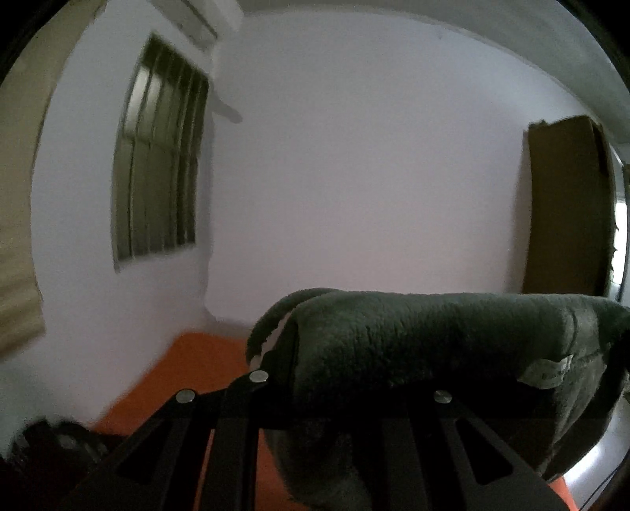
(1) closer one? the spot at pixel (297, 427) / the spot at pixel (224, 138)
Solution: The spot at pixel (297, 427)
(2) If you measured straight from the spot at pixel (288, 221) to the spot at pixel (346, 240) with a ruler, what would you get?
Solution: Approx. 1.1ft
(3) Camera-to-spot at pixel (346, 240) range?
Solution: Approx. 4.2ft
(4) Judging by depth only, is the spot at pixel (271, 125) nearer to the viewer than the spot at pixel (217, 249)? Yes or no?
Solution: Yes
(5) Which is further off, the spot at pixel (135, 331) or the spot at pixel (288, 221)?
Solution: The spot at pixel (288, 221)
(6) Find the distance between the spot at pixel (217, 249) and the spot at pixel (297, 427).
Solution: Approx. 4.7ft
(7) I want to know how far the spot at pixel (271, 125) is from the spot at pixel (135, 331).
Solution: Approx. 4.1ft
